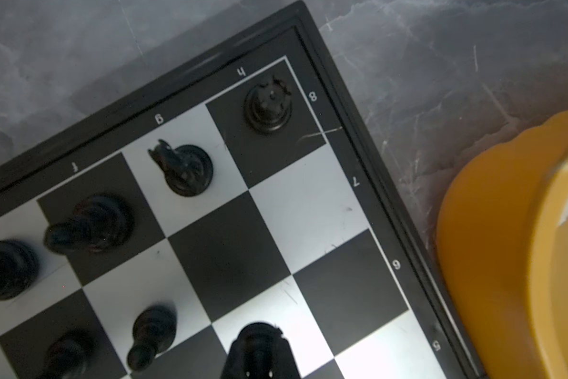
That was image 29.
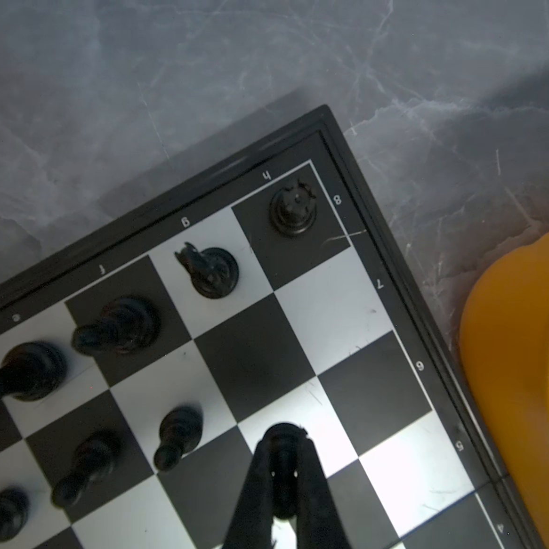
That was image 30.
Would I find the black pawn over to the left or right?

Left

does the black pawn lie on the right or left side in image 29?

Left

